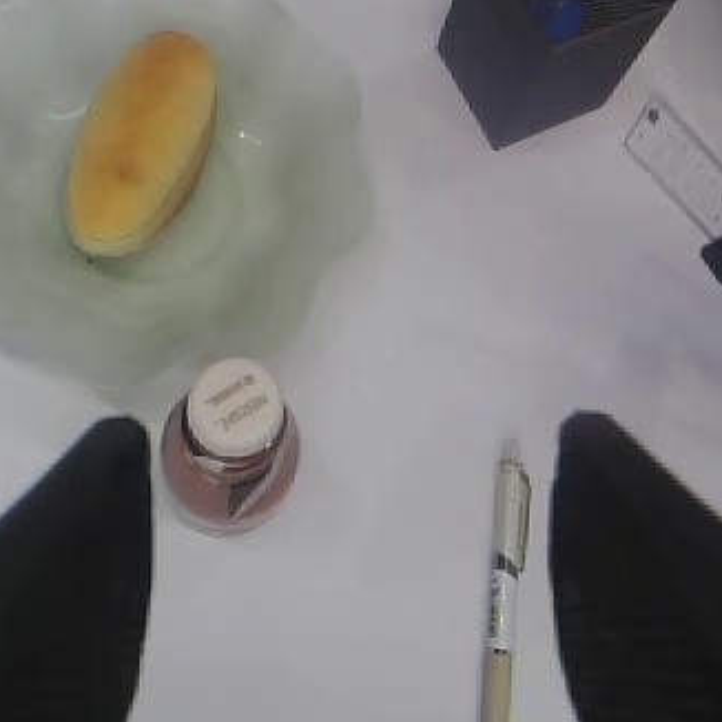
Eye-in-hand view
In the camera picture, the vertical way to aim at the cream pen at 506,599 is down.
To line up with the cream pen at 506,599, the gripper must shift right.
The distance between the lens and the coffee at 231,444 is 35.7 centimetres.
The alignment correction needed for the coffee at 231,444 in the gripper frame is 3.7 centimetres to the left and 12.8 centimetres down.
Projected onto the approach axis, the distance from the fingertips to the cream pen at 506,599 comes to 29.8 centimetres.
